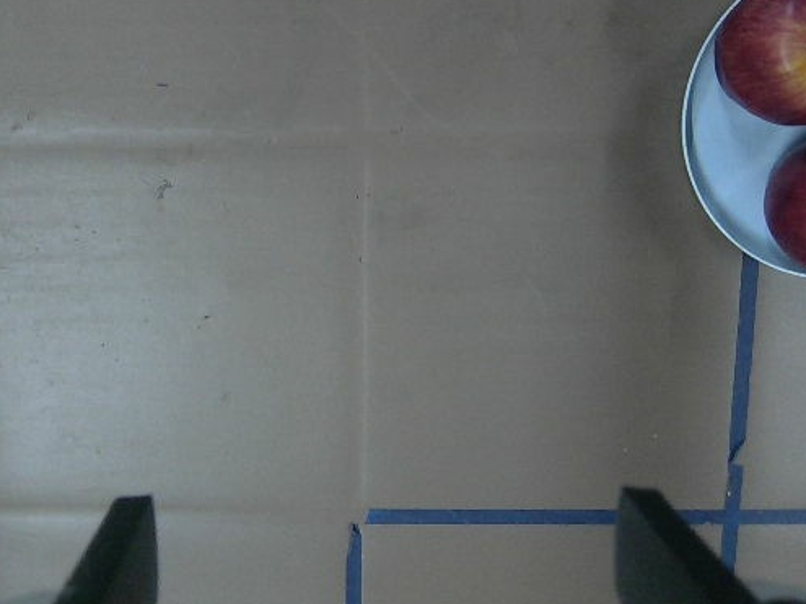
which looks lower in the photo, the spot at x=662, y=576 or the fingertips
In the photo, the spot at x=662, y=576 appears lower than the fingertips.
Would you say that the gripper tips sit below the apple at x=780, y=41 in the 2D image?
Yes.
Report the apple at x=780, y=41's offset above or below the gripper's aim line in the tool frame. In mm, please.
Move 132 millimetres up.
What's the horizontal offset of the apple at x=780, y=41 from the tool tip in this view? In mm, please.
My estimate is 207 millimetres to the right.
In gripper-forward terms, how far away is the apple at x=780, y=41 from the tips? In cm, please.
22.2 centimetres in the pointing direction.
